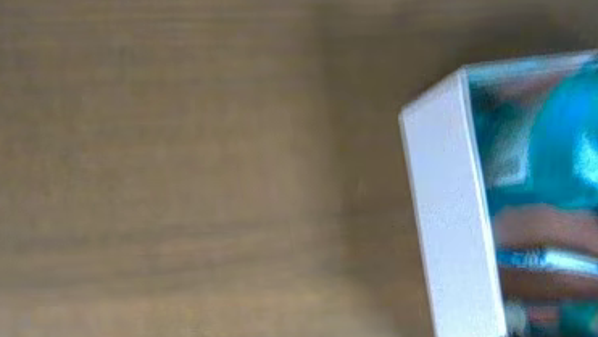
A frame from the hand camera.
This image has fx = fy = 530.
Point (455, 158) lies at roughly three hundred two millimetres from the camera.
From the viewpoint of this photo, point (99, 271) is three hundred thirty-six millimetres away.
Point (8, 34) appears at a camera distance of three hundred fifty millimetres.
Relative to the camera, point (316, 276) sits at a depth of three hundred fifty-six millimetres.
The z-distance from the camera to point (436, 166) is three hundred twenty-eight millimetres.
Point (508, 121) is at a depth of three hundred seventeen millimetres.
